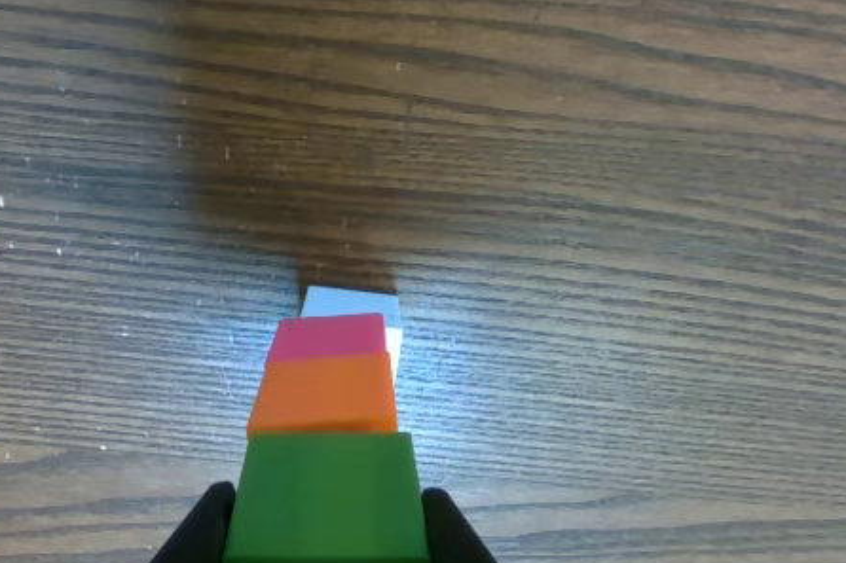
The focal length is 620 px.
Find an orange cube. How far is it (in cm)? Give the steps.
Location: (323, 393)
Edge pixels: (259, 394), (394, 391)
Span in the image = √((394 − 259)² + (394 − 391)²) = 135 px
True span ≈ 2.5 cm
Distance from the camera = focal length × true span / span in the image = 620 × 2.5 / 135 = 11.5 cm
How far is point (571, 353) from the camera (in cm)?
18.5
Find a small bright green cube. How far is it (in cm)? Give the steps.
Location: (327, 558)
Edge pixels: (226, 549), (425, 549)
Span in the image = 425 − 226 = 199 px
True span ≈ 2.5 cm
Distance from the camera = focal length × true span / span in the image = 620 × 2.5 / 199 = 7.8 cm
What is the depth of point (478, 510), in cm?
20.6
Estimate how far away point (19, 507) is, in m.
0.213
